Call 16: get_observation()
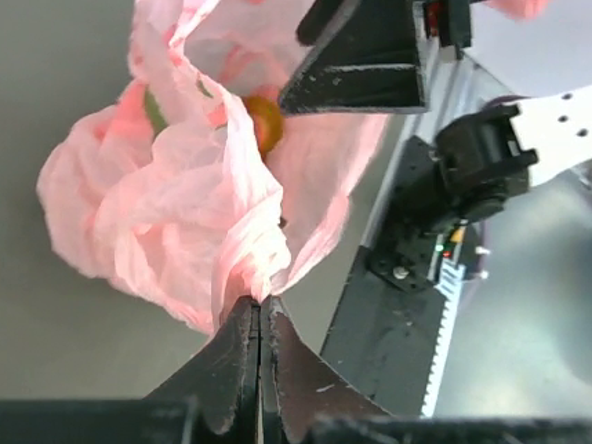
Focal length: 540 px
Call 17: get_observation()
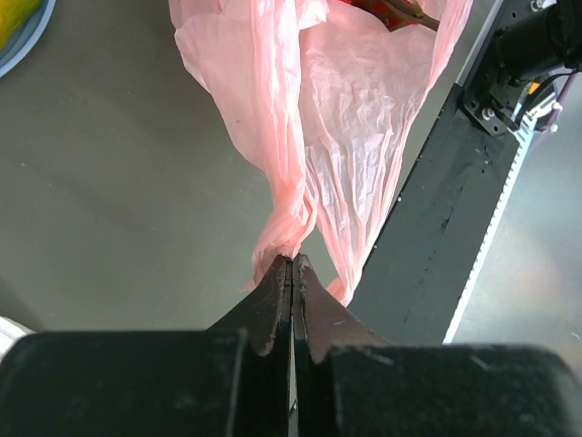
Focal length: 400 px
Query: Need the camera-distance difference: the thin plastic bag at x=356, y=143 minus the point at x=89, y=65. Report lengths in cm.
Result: -7.1
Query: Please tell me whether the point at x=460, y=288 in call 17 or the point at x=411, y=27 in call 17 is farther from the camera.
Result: point at x=460, y=288 in call 17
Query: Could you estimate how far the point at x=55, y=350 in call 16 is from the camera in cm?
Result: 36.8
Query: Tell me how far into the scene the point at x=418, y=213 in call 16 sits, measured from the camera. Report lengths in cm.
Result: 56.4
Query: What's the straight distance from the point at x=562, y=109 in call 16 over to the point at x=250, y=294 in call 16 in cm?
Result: 42.2
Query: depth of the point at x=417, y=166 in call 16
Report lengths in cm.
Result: 63.2
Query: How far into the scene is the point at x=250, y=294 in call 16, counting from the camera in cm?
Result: 13.4
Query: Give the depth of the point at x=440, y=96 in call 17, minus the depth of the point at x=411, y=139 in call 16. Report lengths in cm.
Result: -24.3
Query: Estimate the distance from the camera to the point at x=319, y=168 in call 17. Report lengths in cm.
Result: 17.6
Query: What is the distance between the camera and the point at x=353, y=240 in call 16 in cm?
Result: 55.3
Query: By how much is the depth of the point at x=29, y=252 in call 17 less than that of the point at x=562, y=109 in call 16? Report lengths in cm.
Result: 22.7
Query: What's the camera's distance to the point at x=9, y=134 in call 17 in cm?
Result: 23.8
